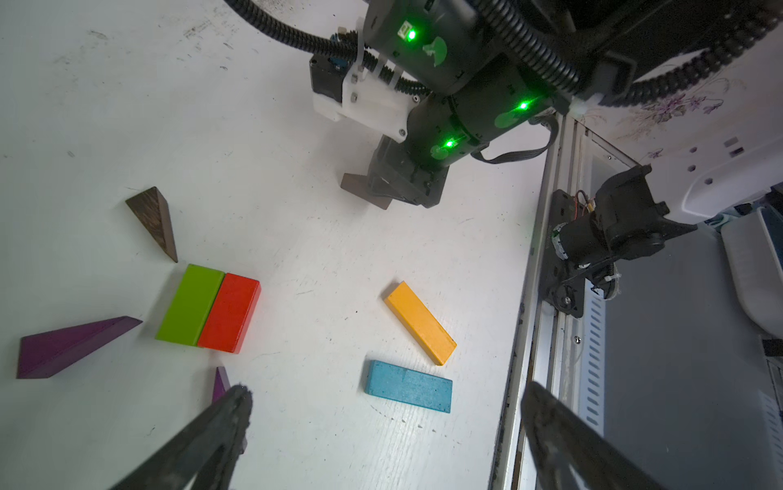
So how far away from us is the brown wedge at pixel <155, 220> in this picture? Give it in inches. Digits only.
9.8
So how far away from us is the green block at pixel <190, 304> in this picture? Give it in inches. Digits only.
9.0
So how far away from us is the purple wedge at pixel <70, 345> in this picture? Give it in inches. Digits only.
7.7
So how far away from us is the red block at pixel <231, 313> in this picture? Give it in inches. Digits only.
9.3
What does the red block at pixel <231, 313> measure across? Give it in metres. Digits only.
0.033
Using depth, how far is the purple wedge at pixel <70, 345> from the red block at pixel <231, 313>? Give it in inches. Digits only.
4.0
